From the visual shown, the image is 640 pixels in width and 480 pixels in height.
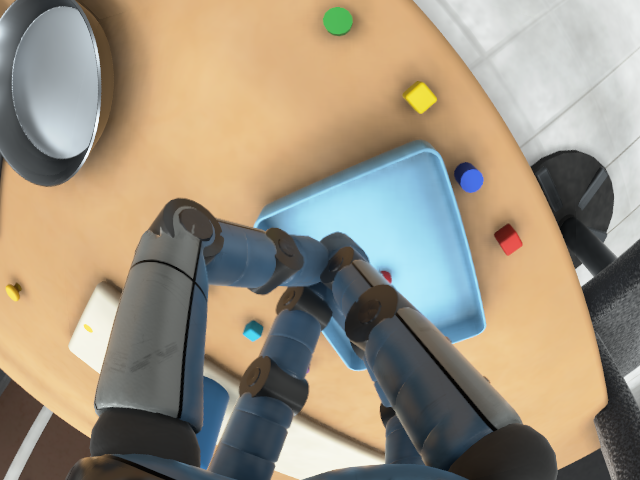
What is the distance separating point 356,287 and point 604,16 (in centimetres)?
128.6

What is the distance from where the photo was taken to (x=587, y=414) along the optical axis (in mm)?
366

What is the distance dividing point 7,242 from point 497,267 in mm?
514

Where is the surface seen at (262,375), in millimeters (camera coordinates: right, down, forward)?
(-19, 44, 98)

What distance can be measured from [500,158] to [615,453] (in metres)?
0.554

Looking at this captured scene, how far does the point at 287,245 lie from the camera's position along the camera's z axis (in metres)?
0.102

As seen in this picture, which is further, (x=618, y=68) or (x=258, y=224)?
(x=618, y=68)

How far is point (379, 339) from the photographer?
0.070 m

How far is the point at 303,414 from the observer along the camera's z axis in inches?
14.06

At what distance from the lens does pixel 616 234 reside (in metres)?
0.988

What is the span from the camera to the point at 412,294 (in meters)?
0.244

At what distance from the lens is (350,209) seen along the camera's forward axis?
211mm

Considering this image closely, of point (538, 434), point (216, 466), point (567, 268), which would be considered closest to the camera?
point (538, 434)

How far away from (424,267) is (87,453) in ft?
15.365

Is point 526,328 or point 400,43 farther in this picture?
point 526,328

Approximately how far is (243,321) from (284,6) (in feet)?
0.801

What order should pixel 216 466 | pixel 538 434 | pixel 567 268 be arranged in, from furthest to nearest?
pixel 567 268, pixel 216 466, pixel 538 434

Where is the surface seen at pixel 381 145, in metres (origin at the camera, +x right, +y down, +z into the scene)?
(0.037, -0.057, 0.189)

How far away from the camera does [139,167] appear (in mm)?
207

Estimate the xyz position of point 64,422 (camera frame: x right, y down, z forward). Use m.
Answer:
(-3.187, 2.276, 2.725)

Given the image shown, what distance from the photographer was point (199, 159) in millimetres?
202

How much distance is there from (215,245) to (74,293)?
0.332m
